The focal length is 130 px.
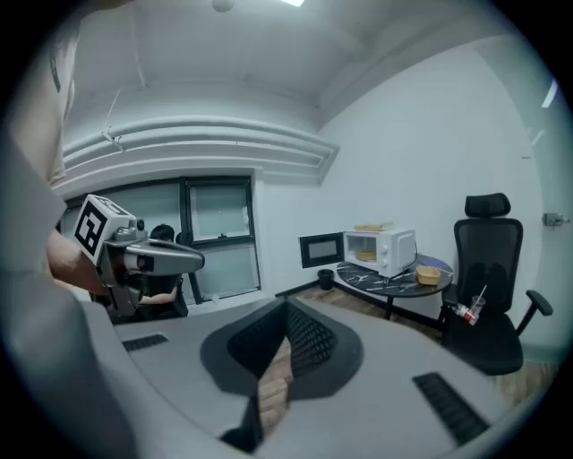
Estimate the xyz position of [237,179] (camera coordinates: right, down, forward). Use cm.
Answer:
(-66.8, -66.8, 170.1)

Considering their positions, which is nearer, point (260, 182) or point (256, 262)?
point (260, 182)

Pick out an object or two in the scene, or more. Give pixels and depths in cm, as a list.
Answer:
- microwave [380, 252]: 65.4 cm

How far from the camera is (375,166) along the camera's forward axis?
1.215 meters

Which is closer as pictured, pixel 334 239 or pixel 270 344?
pixel 270 344

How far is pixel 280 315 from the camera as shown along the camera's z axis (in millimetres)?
98

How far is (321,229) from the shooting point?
2.043 m

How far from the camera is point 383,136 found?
105.2 cm

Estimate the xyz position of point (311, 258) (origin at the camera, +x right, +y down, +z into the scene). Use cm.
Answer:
(17.5, 21.5, 96.5)

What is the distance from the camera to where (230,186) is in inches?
68.10

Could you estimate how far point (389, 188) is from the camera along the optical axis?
1129mm

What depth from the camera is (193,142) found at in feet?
3.705

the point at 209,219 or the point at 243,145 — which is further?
the point at 209,219

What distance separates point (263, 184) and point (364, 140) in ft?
4.338

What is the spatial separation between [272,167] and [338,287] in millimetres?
1976

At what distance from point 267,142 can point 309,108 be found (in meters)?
1.288

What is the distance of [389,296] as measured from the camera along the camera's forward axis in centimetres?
49.3

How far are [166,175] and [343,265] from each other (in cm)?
212.0
